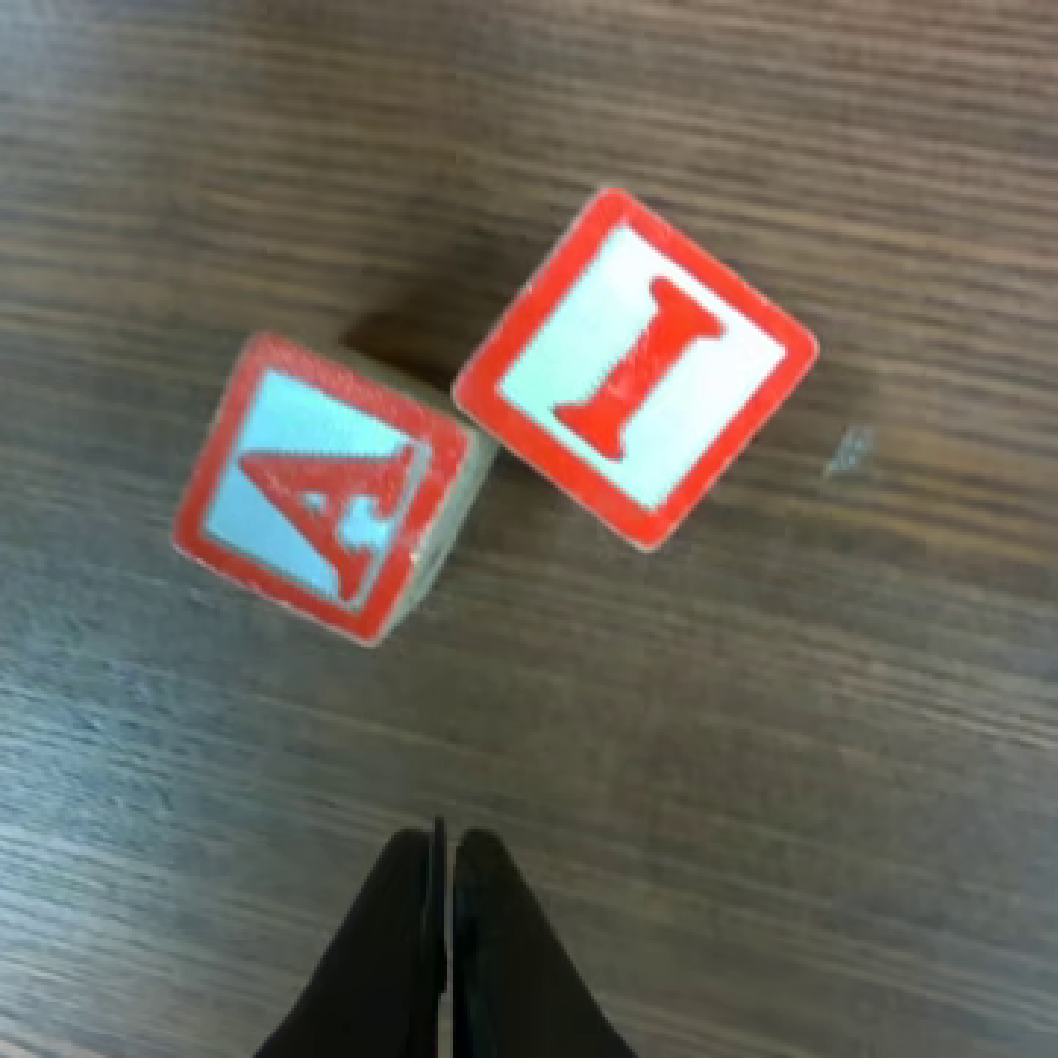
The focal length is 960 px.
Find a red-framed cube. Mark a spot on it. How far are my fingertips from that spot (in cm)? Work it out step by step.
Where the fingertips would meet: pixel (444, 877), depth ≈ 9.5 cm
Red-framed cube: pixel (642, 362), depth ≈ 10.5 cm
Ahead = object depth - fingertip depth = 10.5 - 9.5 = 1.0 cm
Right of the fingertips ≈ 2.2 cm
Down from the fingertips ≈ -5.3 cm
Distance = √(ahead² + right² + down²) = √(1.0² + 2.2² + (-5.3)²) = 5.8 cm
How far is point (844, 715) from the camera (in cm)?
13.5
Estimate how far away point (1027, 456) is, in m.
0.126
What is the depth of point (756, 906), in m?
0.142
